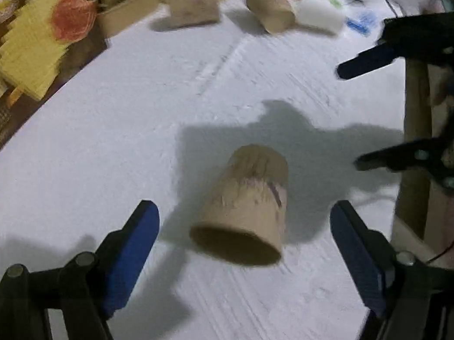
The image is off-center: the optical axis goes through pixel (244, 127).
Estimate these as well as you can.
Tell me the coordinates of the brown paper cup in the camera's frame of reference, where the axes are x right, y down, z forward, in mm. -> [1, 52, 173]
